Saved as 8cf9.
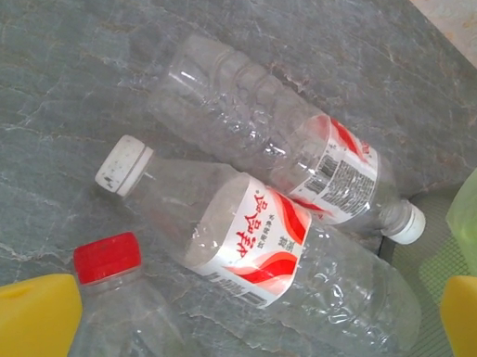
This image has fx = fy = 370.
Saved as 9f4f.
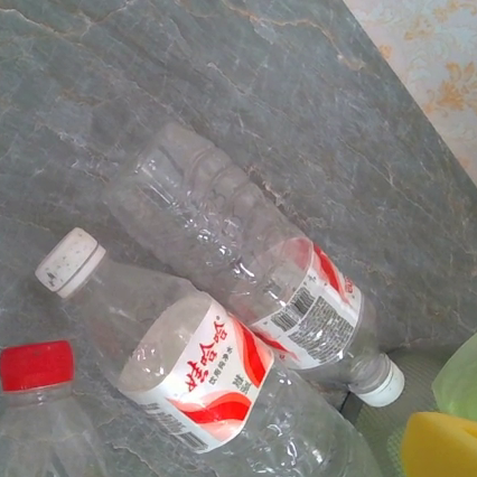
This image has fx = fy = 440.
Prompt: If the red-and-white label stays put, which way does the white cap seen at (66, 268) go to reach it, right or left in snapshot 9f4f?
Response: Right

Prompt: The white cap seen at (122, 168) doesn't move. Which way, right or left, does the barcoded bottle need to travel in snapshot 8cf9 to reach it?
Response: Left

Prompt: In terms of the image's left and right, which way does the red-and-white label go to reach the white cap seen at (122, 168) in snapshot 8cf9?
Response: Left

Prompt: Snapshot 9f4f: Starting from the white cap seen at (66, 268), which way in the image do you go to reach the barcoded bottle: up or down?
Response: Down

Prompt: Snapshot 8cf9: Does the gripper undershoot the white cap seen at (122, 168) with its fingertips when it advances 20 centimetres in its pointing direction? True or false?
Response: False

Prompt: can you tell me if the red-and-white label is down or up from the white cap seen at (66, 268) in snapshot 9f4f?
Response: Down

